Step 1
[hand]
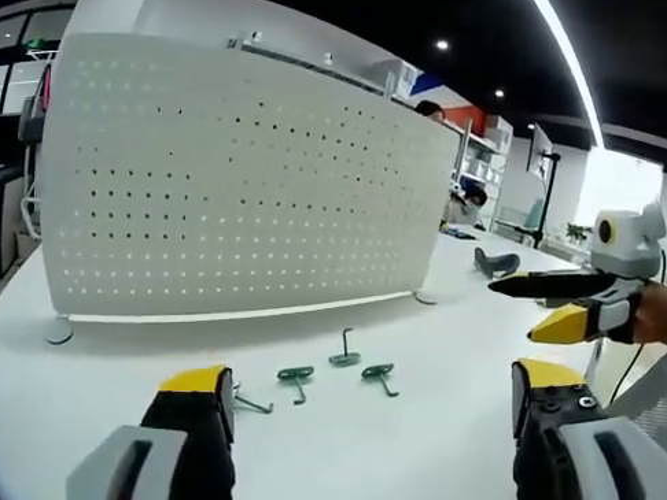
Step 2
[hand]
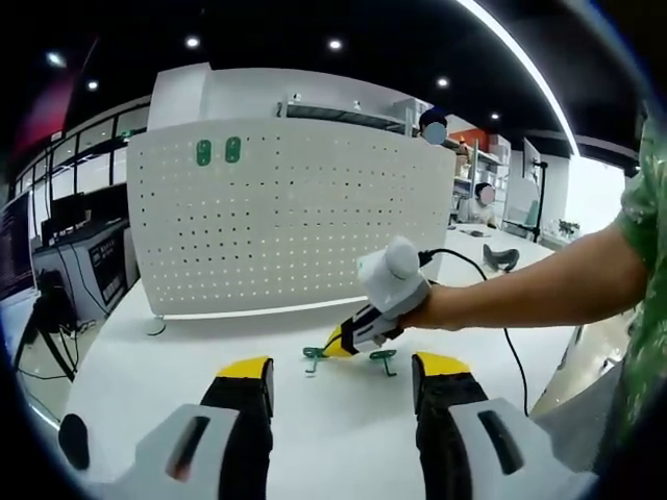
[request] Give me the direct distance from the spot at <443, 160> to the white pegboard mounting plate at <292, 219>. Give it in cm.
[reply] 38.0 centimetres.
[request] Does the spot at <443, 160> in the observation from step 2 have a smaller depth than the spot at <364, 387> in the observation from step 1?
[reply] No.
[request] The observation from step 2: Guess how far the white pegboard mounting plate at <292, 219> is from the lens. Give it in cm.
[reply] 38.3 centimetres.
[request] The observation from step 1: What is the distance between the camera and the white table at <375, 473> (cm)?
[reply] 20.7 centimetres.
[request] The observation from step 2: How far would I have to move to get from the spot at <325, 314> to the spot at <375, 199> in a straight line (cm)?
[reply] 25.4 centimetres.
